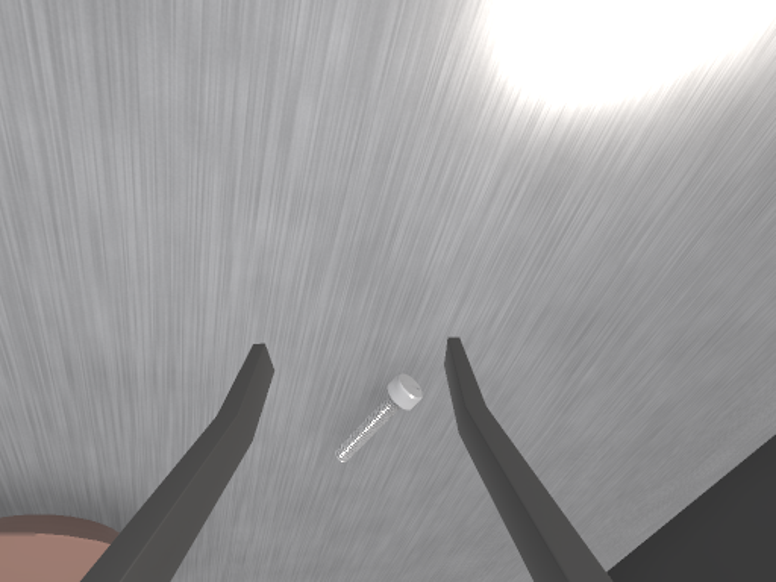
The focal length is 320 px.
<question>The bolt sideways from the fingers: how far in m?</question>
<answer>right by 0.018 metres</answer>
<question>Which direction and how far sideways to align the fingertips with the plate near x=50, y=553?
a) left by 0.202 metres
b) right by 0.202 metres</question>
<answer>a) left by 0.202 metres</answer>
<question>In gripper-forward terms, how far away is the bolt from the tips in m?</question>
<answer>0.024 metres</answer>
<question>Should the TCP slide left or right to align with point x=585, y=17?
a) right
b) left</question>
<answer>a) right</answer>
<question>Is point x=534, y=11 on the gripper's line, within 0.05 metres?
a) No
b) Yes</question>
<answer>a) No</answer>
